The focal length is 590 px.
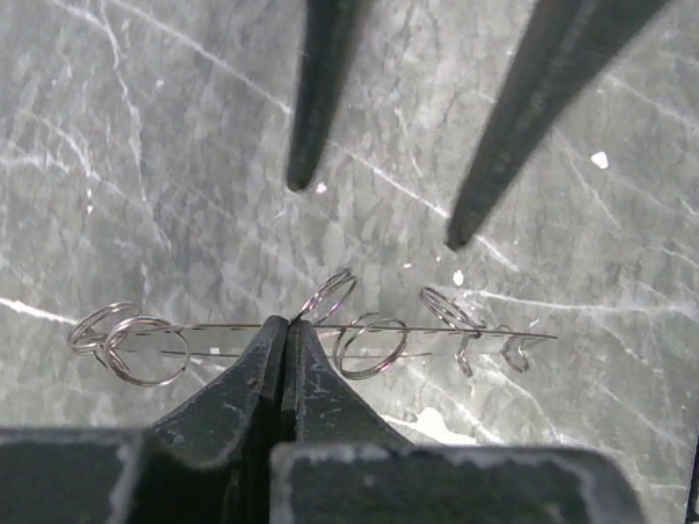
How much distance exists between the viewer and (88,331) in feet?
1.105

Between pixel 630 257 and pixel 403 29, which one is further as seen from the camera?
pixel 403 29

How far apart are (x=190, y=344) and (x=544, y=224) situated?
211 millimetres

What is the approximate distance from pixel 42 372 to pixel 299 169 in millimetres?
272

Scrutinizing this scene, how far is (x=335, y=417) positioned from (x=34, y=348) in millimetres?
315

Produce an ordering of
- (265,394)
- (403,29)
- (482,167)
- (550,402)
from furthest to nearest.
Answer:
(403,29) → (550,402) → (482,167) → (265,394)

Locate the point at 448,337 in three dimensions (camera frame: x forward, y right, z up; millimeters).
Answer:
(323, 53, -41)

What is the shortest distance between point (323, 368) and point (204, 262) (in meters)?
0.250

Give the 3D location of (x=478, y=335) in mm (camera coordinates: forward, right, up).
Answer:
(322, 69, -40)

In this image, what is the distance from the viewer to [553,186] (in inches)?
13.35

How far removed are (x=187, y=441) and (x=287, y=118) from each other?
12.17 inches

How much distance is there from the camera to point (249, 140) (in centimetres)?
35.9

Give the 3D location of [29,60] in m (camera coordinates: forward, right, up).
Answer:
(0.386, -0.220, 0.138)

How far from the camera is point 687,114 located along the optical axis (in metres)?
0.344

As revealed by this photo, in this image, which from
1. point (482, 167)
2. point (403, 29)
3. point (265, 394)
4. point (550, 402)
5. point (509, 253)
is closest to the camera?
point (265, 394)

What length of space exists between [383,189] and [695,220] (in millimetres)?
171

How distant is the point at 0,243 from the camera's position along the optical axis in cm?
35.4

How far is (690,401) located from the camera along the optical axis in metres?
0.307

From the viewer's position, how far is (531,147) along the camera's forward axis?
124mm

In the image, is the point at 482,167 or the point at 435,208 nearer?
the point at 482,167

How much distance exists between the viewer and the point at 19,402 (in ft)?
1.082

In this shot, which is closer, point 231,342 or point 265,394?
point 265,394

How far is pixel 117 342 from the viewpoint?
334mm
